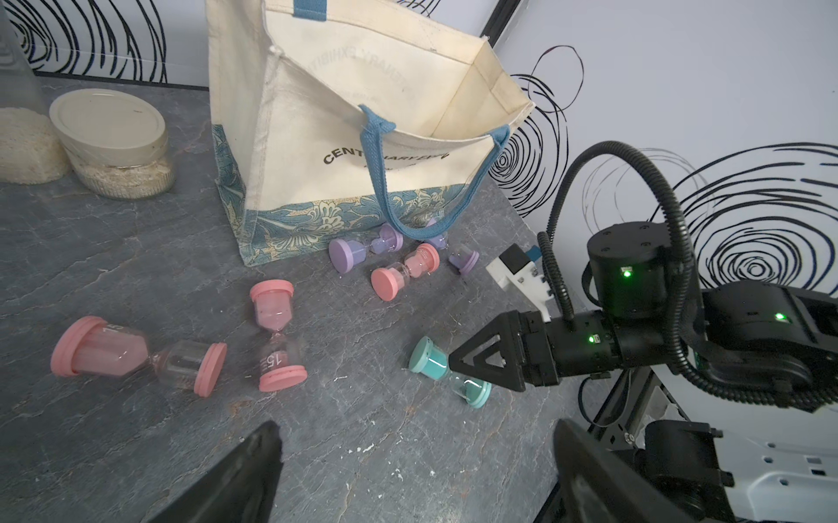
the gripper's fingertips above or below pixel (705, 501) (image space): above
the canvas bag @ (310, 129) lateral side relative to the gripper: left
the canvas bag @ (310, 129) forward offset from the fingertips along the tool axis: 21.1 centimetres
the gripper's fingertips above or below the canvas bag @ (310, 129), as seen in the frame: below
